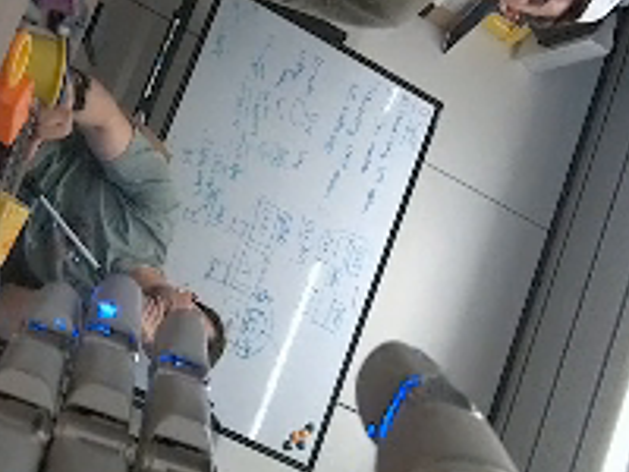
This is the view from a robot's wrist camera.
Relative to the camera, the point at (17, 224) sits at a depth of 0.95 metres.
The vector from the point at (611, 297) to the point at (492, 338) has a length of 0.45 metres.
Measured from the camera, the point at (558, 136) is 3.03 metres away.
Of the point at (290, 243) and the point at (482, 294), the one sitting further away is the point at (482, 294).
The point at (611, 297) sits 2.42 metres from the camera.
